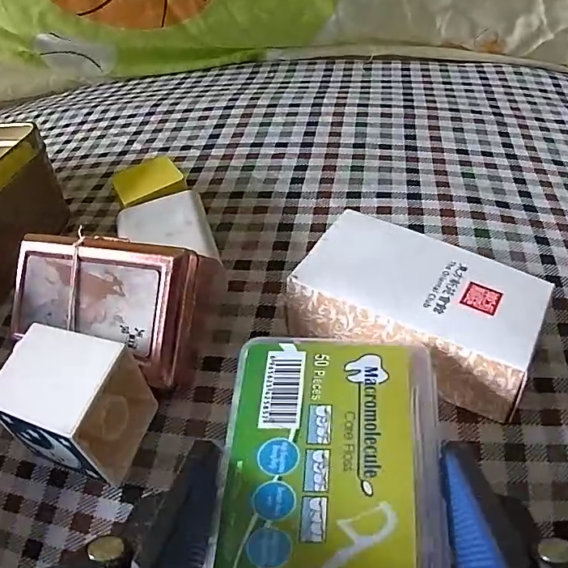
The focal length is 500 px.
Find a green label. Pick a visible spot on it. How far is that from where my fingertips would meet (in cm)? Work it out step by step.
Where the fingertips would meet: at (330, 460), depth ≈ 12.9 cm
Green label: at (319, 499), depth ≈ 10.3 cm
Forward = object depth − fingertip depth = 10.3 − 12.9 = -2.6 cm
Right of the fingertips ≈ -0.3 cm
Down from the fingertips ≈ 0.2 cm
Straight-line distance = √(forward² + right² + down²) = √((-2.6)² + (-0.3)² + 0.2²) = 2.6 cm
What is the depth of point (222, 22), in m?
0.30
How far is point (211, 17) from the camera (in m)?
0.29
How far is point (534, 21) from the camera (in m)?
0.29
